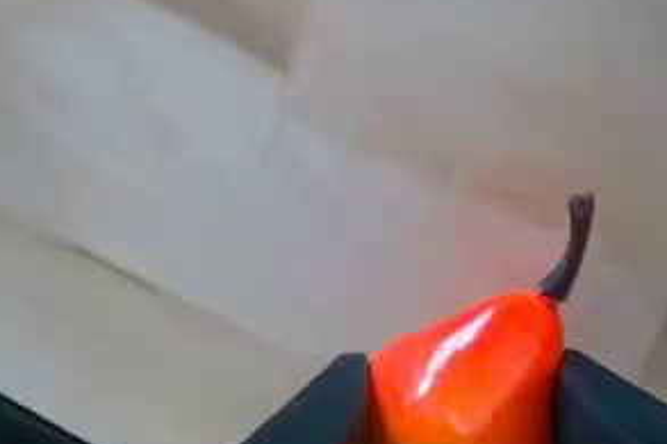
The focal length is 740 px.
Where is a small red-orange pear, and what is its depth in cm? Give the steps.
Position in the image: (472, 417)
Edges: (380, 349), (558, 375)
Size in pixels = sqrt((558 - 380)^2 + (375 - 349)^2) = 180 px
Actual size ≈ 2.4 cm
Depth = focal length * actual size / size in pixels = 740 * 2.4 / 180 = 9.9 cm
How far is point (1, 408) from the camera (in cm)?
17.5
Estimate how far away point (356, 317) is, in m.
0.129
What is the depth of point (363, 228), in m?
0.122
